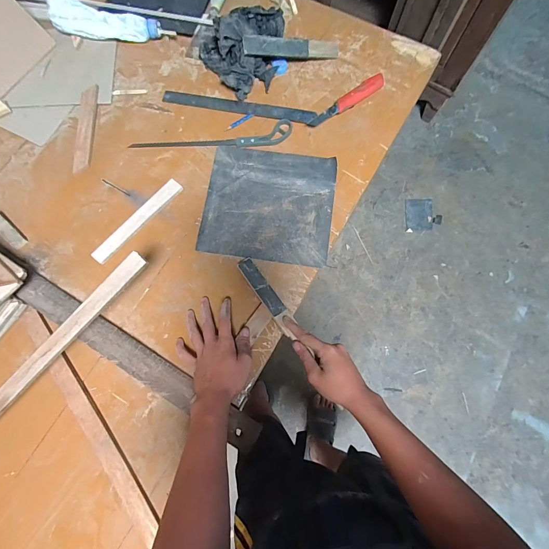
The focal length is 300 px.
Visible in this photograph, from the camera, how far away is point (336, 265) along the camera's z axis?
4.533ft

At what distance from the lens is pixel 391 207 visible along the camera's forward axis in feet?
4.693

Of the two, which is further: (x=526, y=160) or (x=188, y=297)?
(x=526, y=160)

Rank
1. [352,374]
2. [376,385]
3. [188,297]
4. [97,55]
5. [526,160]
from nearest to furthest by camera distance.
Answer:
[352,374] < [188,297] < [97,55] < [376,385] < [526,160]

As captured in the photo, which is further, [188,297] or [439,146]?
[439,146]

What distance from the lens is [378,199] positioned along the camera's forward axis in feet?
4.736

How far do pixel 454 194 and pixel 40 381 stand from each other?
1657 millimetres

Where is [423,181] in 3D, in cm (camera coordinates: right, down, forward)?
(70.4, -43.9, 145.1)

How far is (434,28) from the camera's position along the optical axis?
1.041m

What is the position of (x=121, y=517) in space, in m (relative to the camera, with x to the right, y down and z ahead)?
(-0.236, 0.374, 0.455)

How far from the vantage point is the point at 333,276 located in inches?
53.91

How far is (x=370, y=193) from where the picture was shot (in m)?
1.457

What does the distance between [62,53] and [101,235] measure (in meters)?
0.435

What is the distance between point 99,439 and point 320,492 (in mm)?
365

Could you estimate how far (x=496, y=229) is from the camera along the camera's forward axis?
55.66 inches

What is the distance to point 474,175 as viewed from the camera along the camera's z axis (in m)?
1.476

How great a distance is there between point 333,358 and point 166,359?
0.282 metres

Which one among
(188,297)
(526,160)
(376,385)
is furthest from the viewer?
(526,160)

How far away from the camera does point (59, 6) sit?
641 mm

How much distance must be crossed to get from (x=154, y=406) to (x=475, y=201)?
1.586 meters

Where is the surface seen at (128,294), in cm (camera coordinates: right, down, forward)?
(-26.4, 3.7, 54.8)

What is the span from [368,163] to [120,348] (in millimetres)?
570

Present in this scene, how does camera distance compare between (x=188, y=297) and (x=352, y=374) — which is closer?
(x=352, y=374)
